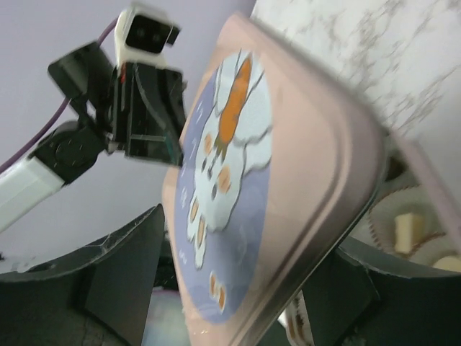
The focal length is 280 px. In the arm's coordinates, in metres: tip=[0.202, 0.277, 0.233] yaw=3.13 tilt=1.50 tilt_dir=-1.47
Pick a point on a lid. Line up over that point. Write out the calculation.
Lid: at (282, 169)
Going straight down, the gripper lands at: (225, 212)
Offset right in the picture ≈ 0.054 m
Offset up in the picture ≈ -0.005 m (measured parallel to the ground, though from here the point appears above the landing spot)
Picture right, in the arm's axes = (cos(yaw), sin(yaw)) = (cos(3.13), sin(3.13)) = (-1.000, 0.012)
Picture up, in the arm's axes = (-sin(yaw), cos(yaw)) = (-0.012, -1.000)
Move = offset right × picture right + offset up × picture up = 0.054 × (-1.000, 0.012) + (-0.005) × (-0.012, -1.000) = (-0.054, 0.006) m
Target = tip + move = (0.202, 0.277) + (-0.054, 0.006) = (0.148, 0.283) m
Length of the move = √((-0.054)² + 0.006²) = 0.054 m
Lined up before moving (within 0.02 m)? 0.054 ≥ 0.02, so no
